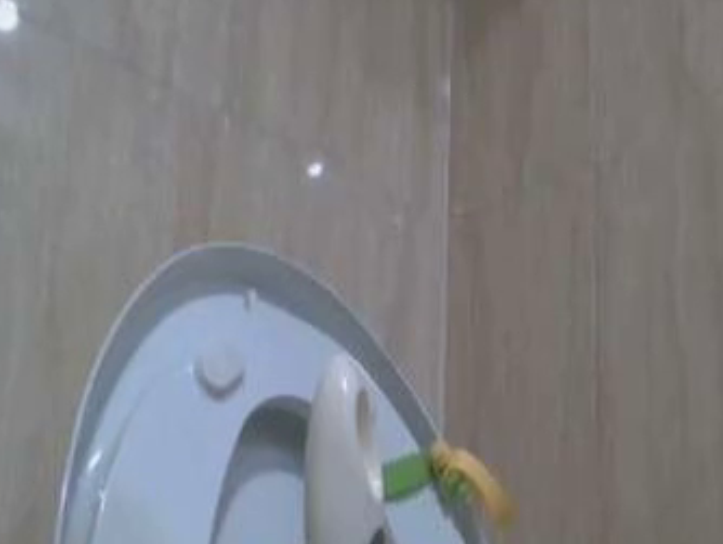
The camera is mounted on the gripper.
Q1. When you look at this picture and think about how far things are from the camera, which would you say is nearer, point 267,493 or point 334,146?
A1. Out of point 267,493 and point 334,146, closest to the camera is point 267,493.

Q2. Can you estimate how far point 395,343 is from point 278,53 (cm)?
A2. The direct distance between point 278,53 and point 395,343 works out to 34.8 cm.

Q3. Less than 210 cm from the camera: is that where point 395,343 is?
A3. Yes.

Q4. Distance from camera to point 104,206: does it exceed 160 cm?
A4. No.

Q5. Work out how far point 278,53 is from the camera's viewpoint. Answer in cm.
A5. The depth of point 278,53 is 98.4 cm.

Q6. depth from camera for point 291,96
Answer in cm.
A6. Measured from the camera, point 291,96 is 98.7 cm away.

